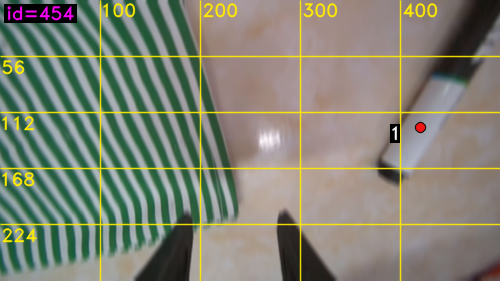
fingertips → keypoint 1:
12cm
